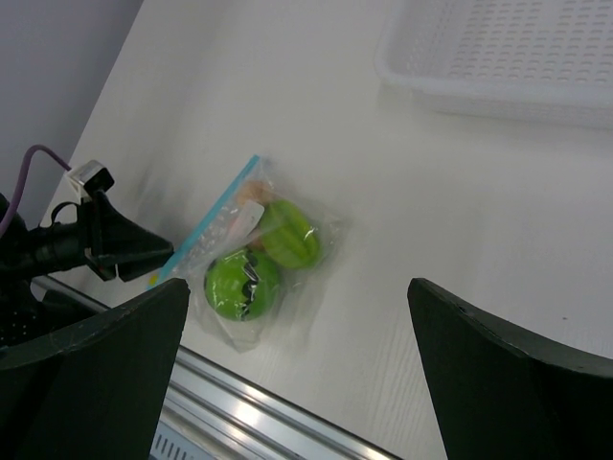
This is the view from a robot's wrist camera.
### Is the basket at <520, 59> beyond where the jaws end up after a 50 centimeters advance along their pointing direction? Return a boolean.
false

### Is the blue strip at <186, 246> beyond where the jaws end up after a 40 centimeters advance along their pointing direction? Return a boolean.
false

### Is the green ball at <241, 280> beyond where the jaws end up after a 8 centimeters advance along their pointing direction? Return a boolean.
true

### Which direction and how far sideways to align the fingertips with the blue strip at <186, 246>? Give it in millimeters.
152 millimeters to the left

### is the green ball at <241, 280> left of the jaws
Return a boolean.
true

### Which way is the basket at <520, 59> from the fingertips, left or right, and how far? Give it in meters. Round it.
0.24 meters to the right

